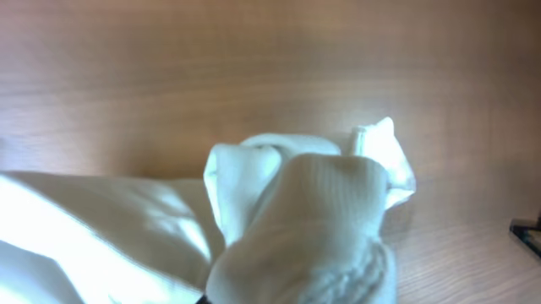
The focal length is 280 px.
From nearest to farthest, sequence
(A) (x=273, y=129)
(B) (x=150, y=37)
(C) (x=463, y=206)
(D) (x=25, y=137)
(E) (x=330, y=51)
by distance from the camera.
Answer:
(D) (x=25, y=137)
(B) (x=150, y=37)
(A) (x=273, y=129)
(E) (x=330, y=51)
(C) (x=463, y=206)

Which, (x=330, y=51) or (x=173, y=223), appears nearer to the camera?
(x=173, y=223)

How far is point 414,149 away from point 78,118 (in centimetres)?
42.3

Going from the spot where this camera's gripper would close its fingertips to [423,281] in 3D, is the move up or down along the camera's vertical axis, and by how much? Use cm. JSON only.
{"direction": "down", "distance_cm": 16.0}

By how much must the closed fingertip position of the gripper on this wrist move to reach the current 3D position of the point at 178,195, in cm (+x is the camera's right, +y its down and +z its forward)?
(-9.2, 0.9, 18.0)

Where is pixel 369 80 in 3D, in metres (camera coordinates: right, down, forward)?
(0.136, -0.100, 0.378)

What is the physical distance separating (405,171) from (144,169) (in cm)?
34.5

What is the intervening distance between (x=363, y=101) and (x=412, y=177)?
0.458 ft

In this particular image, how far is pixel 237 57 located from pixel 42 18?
0.592ft

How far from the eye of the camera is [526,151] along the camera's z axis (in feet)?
1.676

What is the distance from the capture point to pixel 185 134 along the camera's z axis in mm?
288

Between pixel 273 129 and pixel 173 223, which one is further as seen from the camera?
pixel 273 129

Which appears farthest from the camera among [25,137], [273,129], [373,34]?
[373,34]

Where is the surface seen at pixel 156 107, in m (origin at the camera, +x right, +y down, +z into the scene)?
(-0.116, -0.046, 0.278)

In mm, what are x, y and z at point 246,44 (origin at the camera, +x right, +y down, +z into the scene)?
(-29, -125, 314)

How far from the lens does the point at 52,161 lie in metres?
0.246

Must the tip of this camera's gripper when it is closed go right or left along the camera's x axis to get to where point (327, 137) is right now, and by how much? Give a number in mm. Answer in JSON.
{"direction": "right", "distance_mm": 73}

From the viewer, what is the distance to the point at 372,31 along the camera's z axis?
1.250ft

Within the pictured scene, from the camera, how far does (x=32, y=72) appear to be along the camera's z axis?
242 mm

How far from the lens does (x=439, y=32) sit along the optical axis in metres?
0.431

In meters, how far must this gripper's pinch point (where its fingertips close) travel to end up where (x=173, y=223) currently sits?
0.192

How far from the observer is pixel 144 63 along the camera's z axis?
0.902ft

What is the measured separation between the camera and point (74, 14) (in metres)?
0.254

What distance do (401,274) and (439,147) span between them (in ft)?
0.661

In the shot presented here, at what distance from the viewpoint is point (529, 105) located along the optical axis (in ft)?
1.697
